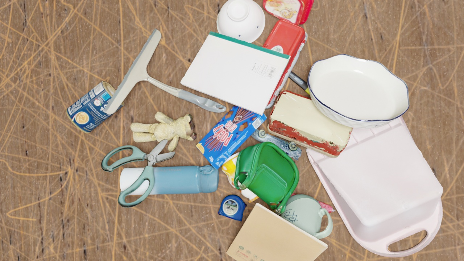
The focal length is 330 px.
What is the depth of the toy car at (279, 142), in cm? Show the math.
Edge pixels: (254, 131), (301, 155)
Physical size across the line of sight ≈ 11.6 cm
Apparent size = √((301 - 254)² + (155 - 131)²) = 53 px
Distance from the camera = focal length × physical size / apparent size = 330 × 11.6 / 53 = 72.2 cm
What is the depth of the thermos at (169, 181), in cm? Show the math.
Edge pixels: (119, 181), (218, 179)
Physical size across the line of sight ≈ 22.5 cm
Apparent size = √((218 - 119)² + (181 - 179)²) = 99 px
Distance from the camera = focal length × physical size / apparent size = 330 × 22.5 / 99 = 75.0 cm
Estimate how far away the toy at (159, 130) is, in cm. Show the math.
Edge pixels: (130, 128), (195, 134)
Physical size across the line of sight ≈ 15.3 cm
Apparent size = √((195 - 130)² + (134 - 128)²) = 65 px
Distance from the camera = focal length × physical size / apparent size = 330 × 15.3 / 65 = 77.7 cm
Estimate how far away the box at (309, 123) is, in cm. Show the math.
Edge pixels: (272, 108), (349, 138)
Physical size across the line of sight ≈ 17.5 cm
Apparent size = √((349 - 272)² + (138 - 108)²) = 83 px
Distance from the camera = focal length × physical size / apparent size = 330 × 17.5 / 83 = 69.6 cm
